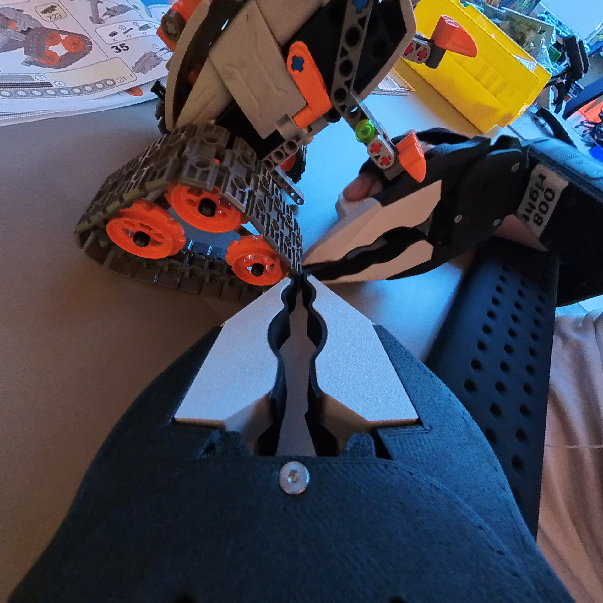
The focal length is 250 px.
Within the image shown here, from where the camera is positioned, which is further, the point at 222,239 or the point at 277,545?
the point at 222,239

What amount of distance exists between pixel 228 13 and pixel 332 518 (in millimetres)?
148

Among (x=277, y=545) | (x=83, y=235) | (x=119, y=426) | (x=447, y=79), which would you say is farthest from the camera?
(x=447, y=79)

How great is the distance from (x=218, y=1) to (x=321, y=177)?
0.184 m

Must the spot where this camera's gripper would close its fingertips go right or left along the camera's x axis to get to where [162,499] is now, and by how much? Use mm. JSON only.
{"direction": "left", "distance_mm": 25}

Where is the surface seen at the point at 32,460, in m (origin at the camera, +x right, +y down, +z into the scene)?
(-0.109, 0.064, 0.102)

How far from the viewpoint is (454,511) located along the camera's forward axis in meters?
0.046

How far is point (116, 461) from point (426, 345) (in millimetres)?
211

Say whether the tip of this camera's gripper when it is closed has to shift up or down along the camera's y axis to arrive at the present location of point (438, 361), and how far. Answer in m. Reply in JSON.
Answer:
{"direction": "down", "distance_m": 0.059}

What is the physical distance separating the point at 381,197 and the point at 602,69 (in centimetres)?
769.2

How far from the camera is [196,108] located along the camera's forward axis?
10.7 cm

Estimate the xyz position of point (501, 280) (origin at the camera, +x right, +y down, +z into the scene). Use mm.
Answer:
(214, -22, 270)

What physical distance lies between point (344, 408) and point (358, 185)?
16.6cm

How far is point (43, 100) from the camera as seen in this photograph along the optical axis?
0.174m

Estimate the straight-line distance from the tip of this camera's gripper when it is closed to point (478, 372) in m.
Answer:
0.155

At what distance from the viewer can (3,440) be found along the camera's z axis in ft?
0.334

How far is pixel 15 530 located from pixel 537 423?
0.295 metres

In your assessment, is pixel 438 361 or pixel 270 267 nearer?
pixel 270 267

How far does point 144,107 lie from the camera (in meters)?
0.209

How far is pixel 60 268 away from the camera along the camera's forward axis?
136 mm

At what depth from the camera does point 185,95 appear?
0.109 m

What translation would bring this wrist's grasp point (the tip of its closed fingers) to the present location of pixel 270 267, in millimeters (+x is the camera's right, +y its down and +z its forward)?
(-17, -4, -13)

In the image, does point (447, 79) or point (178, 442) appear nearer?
point (178, 442)

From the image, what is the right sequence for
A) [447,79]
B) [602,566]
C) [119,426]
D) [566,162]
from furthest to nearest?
1. [447,79]
2. [602,566]
3. [566,162]
4. [119,426]

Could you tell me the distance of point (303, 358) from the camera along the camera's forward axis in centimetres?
16.5

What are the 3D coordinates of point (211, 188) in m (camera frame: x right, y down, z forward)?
(-0.033, -0.041, 0.093)

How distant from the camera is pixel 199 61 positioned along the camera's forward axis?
10.0cm
